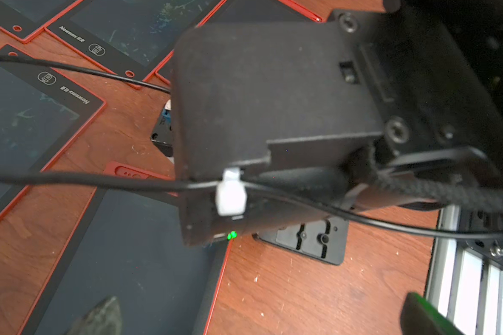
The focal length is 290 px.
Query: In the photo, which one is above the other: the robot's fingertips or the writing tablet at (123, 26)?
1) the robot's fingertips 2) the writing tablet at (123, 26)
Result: 2)
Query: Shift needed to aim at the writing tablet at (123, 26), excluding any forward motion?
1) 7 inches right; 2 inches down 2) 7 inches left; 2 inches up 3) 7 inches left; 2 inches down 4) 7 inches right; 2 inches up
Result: 2)
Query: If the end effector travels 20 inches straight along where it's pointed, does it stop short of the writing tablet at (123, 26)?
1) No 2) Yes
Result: 1)
